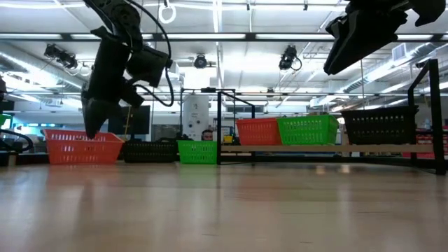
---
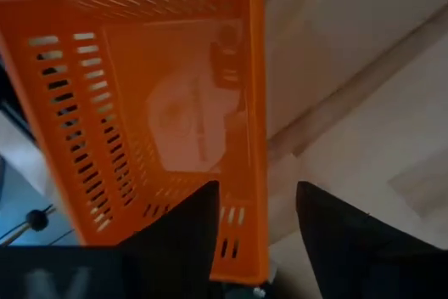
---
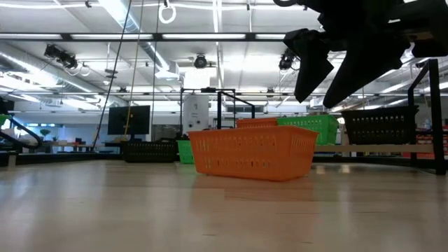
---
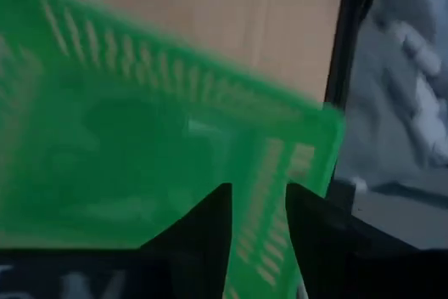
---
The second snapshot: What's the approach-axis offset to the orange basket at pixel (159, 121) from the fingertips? 8.8cm
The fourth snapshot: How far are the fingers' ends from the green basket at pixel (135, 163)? 9.1cm
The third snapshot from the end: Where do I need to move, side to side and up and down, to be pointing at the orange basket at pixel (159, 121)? left by 6.4cm / up by 0.9cm
